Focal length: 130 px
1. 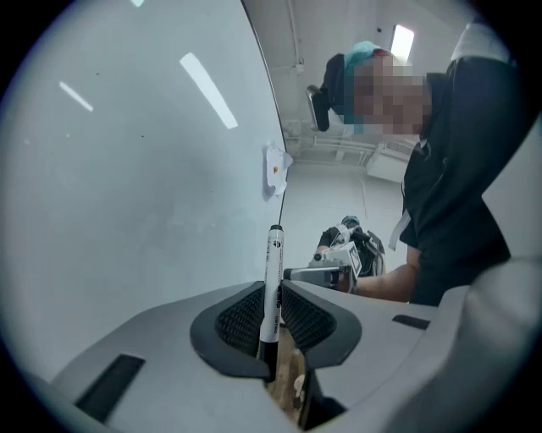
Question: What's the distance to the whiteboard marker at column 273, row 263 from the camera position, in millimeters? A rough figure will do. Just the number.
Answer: 115

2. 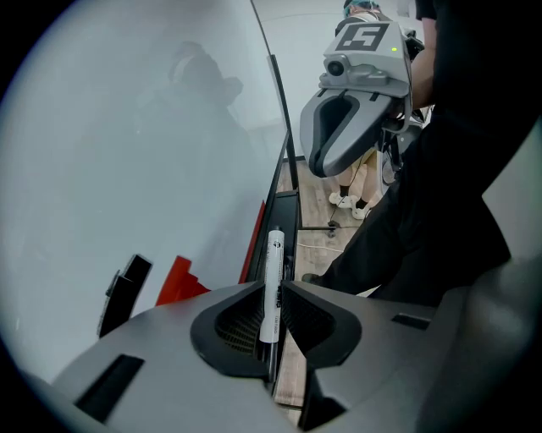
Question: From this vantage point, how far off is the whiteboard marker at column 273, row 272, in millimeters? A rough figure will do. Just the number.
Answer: 110

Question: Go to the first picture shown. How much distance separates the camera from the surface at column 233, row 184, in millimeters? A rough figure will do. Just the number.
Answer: 264

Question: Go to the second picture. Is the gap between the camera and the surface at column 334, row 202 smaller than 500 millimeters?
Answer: No

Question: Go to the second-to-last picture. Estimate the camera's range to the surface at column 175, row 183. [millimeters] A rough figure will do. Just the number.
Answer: 137

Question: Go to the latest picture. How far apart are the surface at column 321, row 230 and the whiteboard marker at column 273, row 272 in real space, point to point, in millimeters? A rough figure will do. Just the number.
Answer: 1073

